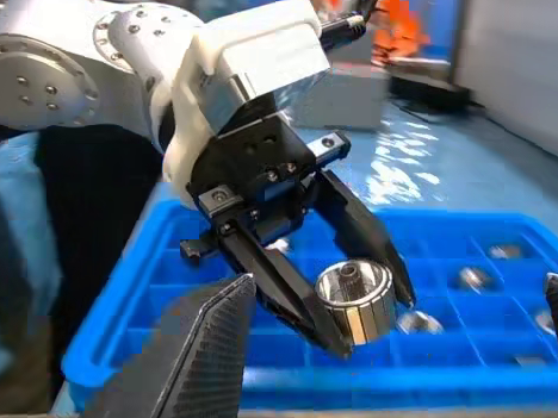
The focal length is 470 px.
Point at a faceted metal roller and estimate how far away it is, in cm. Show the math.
Position in the image: (355, 289)
Edge pixels: (341, 263), (386, 332)
Apparent span = √((386 − 341)² + (332 − 263)²) = 82 px
Physical span ≈ 3.5 cm
Distance from the camera = focal length × physical span / apparent span = 470 × 3.5 / 82 = 20.1 cm
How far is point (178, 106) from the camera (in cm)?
19.3
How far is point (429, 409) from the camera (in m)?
0.26
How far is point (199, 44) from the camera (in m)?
0.16
